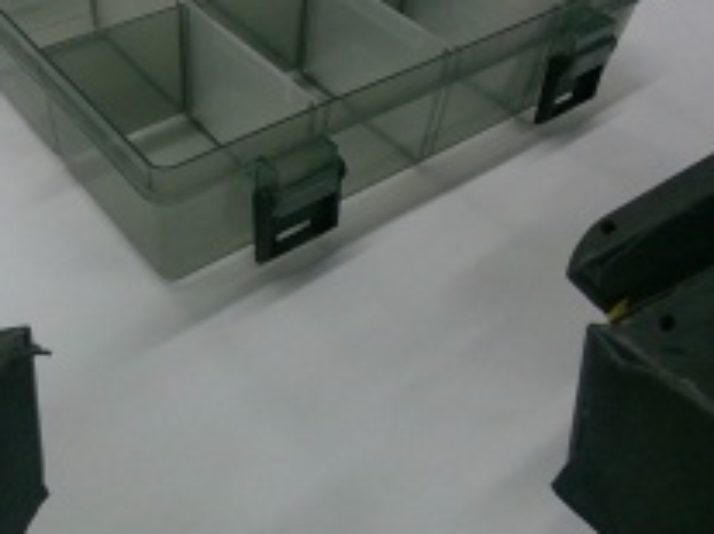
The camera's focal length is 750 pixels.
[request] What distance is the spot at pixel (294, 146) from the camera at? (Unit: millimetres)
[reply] 194 mm
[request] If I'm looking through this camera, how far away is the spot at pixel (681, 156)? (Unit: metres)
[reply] 0.279 m
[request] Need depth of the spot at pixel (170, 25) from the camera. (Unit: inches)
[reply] 8.8 in
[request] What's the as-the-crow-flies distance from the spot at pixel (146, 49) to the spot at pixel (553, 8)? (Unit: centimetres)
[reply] 12.2 cm
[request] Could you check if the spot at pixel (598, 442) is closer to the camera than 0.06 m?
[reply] no
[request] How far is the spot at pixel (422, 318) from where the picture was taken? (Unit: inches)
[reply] 8.3 in
